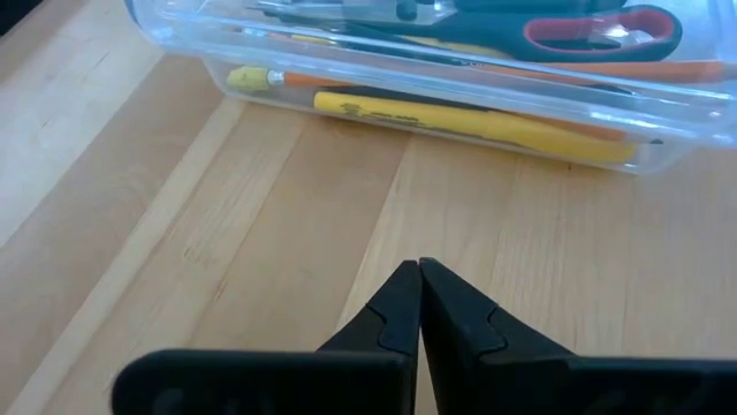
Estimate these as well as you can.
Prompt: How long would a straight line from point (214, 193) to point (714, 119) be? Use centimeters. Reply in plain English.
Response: The estimated distance from point (714, 119) to point (214, 193) is 17.7 centimeters.

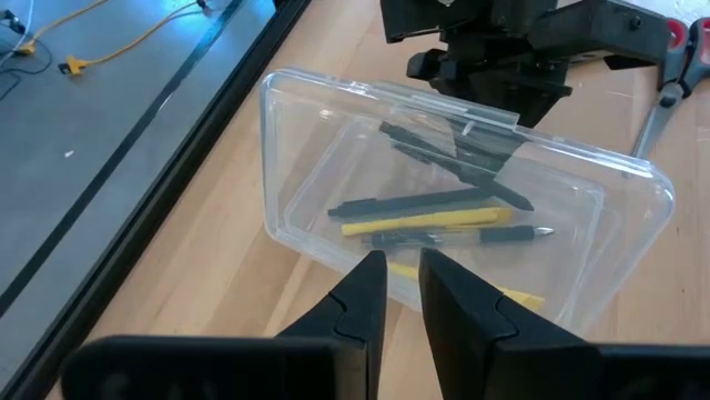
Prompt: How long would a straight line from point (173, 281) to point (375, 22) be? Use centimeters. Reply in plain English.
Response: The estimated distance from point (375, 22) to point (173, 281) is 35.4 centimeters.

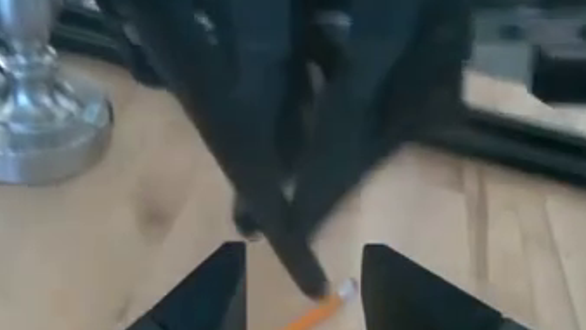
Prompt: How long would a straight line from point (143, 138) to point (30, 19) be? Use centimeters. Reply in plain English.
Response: The estimated distance from point (30, 19) to point (143, 138) is 15.2 centimeters.

